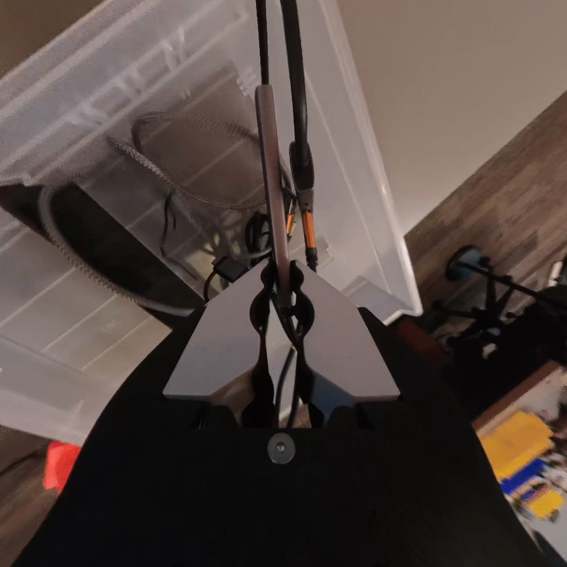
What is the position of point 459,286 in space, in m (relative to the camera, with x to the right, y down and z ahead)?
(1.173, 0.017, 1.589)

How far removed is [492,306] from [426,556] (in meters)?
1.986

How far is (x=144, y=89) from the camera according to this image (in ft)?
0.369

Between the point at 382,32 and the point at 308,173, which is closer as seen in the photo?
the point at 308,173

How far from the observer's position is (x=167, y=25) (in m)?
0.083

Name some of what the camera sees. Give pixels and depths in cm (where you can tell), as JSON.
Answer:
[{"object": "thicker black usb-c cable", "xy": [295, 61]}, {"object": "slim grey hub", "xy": [270, 172], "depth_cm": 10.8}, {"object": "thin black cable", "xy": [262, 40]}, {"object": "clear plastic bin", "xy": [353, 153]}, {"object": "black connector", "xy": [304, 172], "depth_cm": 9.9}]

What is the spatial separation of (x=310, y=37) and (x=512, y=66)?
26.9 cm

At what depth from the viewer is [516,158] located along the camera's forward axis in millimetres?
1234

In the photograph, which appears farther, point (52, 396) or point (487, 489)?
point (52, 396)

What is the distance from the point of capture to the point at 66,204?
132mm

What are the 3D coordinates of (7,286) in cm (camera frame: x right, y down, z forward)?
(-19.9, 0.2, 17.2)

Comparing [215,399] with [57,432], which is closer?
[215,399]

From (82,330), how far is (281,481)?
9.26 inches

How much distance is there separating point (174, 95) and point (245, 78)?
51mm

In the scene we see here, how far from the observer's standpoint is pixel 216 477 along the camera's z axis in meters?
0.046

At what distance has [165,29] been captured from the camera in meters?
0.085

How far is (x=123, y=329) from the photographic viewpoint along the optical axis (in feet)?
0.713

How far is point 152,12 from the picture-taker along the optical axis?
74 millimetres
